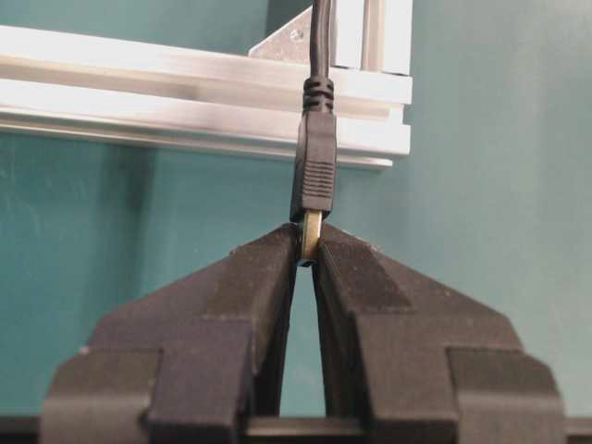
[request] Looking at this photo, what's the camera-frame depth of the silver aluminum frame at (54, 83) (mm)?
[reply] 197
